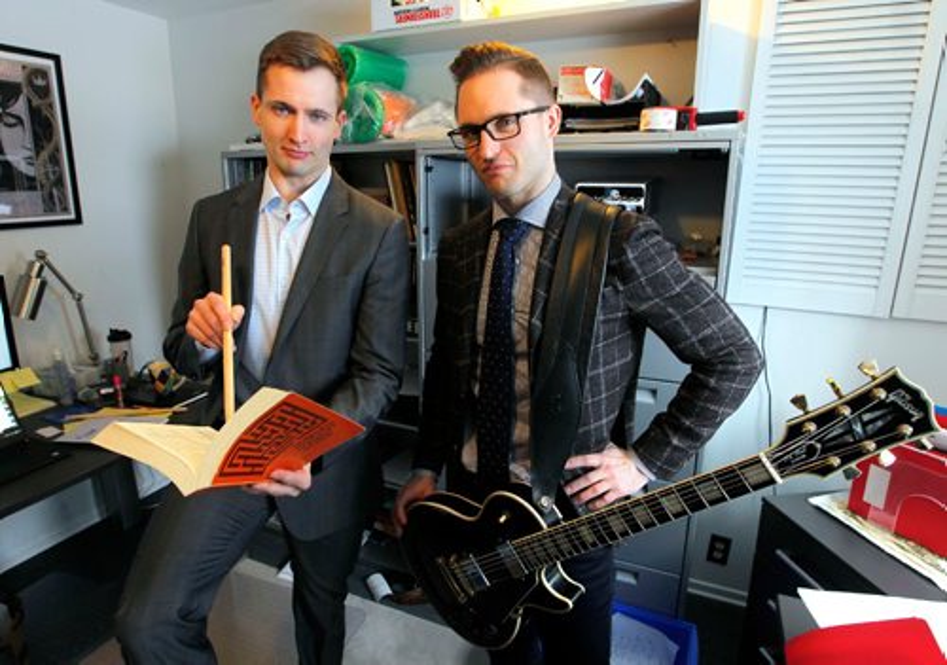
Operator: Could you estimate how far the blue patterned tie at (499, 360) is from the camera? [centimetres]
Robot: 94.2 centimetres
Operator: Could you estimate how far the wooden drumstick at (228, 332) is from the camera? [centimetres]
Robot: 84.8 centimetres
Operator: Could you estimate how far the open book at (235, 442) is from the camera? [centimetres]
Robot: 70.6 centimetres
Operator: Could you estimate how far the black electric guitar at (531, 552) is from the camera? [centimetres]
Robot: 95.3 centimetres
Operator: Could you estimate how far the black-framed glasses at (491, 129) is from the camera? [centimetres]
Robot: 86.8 centimetres
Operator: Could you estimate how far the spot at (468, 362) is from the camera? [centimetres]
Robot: 99.0 centimetres
